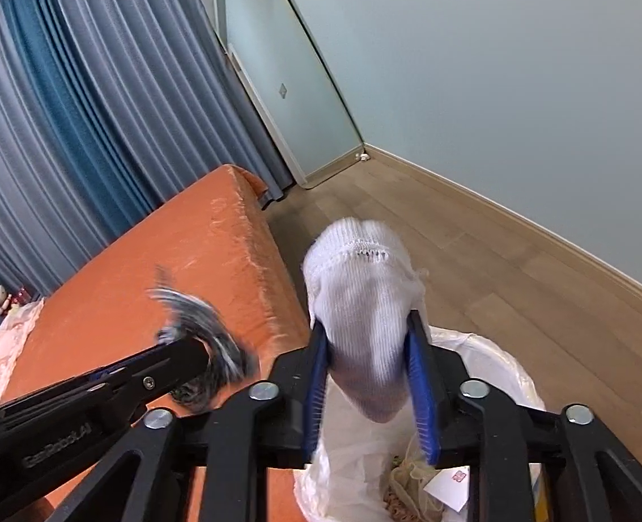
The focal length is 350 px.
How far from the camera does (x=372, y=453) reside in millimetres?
429

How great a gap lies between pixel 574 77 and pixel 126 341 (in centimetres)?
122.0

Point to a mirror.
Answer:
[283,83]

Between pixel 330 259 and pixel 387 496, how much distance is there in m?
0.447

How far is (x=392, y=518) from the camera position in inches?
14.59

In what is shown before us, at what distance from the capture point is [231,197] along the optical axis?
1.192 meters

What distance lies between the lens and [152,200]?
78.50 inches

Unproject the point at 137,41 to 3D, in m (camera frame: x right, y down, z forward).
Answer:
(-1.113, -1.226, 1.544)

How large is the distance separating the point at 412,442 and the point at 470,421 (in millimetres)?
456

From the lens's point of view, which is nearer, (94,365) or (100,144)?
(94,365)

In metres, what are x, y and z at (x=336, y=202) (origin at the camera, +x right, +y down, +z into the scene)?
(0.083, -0.309, 1.863)

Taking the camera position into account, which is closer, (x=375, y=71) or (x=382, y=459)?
(x=382, y=459)

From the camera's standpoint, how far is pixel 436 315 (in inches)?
40.33

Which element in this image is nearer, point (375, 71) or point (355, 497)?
point (355, 497)

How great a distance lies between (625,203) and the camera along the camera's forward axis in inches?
23.26

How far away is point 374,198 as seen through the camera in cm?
172.2

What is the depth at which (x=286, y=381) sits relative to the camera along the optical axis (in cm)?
9.2

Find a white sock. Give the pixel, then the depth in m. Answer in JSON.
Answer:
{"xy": [362, 287], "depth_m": 0.115}

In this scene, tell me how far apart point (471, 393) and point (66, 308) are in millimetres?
1698
